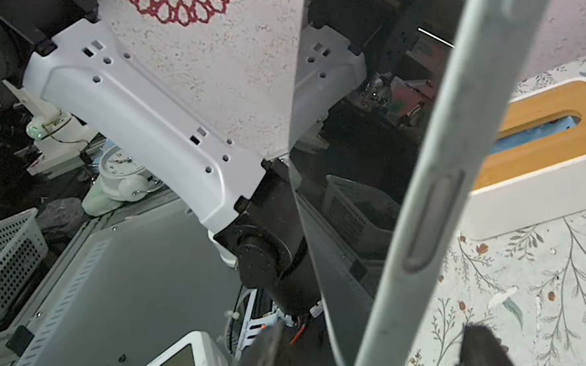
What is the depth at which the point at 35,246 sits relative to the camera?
1282 millimetres

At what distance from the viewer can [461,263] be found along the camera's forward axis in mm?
440

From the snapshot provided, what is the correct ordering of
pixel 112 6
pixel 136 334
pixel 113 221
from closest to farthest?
pixel 136 334 < pixel 112 6 < pixel 113 221

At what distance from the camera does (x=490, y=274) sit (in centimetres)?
41.4

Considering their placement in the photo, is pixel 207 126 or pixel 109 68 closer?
pixel 109 68

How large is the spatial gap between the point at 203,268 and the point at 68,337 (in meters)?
0.209

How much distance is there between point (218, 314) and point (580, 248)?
0.411 meters

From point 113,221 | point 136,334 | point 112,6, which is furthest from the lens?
point 113,221

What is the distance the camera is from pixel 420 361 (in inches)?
15.69

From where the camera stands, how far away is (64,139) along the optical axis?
1.299 metres

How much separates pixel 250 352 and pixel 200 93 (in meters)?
0.705

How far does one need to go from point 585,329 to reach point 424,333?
134 millimetres

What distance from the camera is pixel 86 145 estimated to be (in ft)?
4.317

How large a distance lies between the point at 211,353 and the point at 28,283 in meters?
0.936

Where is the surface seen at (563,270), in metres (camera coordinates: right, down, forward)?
(0.242, 0.073, 0.375)

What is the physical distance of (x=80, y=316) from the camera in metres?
0.748

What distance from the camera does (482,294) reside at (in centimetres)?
40.5

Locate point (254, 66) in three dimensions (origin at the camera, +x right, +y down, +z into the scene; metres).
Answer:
(-0.057, -0.178, 0.714)

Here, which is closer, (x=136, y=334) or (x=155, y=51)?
(x=136, y=334)

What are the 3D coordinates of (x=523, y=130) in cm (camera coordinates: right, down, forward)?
(24.6, -5.1, 43.5)

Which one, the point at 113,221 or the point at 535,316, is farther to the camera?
the point at 113,221

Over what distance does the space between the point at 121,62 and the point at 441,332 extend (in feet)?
1.153

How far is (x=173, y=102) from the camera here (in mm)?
405
